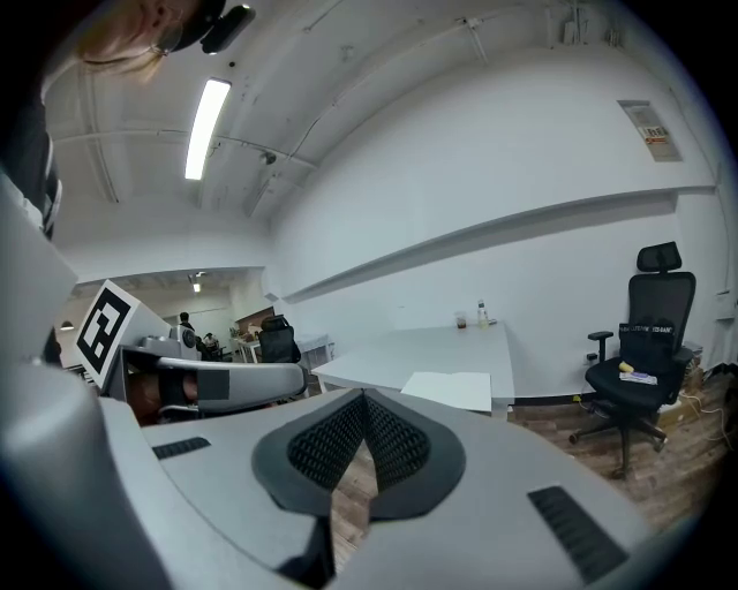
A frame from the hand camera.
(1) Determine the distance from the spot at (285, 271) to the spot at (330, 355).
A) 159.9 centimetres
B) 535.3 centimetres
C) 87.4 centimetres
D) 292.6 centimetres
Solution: A) 159.9 centimetres
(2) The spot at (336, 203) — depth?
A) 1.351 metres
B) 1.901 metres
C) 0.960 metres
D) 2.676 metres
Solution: B) 1.901 metres
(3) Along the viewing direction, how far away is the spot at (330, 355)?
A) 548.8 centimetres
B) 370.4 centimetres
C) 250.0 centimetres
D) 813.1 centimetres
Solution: C) 250.0 centimetres
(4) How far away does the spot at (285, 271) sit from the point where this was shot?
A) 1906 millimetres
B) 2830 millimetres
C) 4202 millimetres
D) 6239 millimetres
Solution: B) 2830 millimetres
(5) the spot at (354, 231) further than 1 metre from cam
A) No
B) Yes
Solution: B) Yes
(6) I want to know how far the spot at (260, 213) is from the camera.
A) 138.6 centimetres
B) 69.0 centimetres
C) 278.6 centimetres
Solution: C) 278.6 centimetres
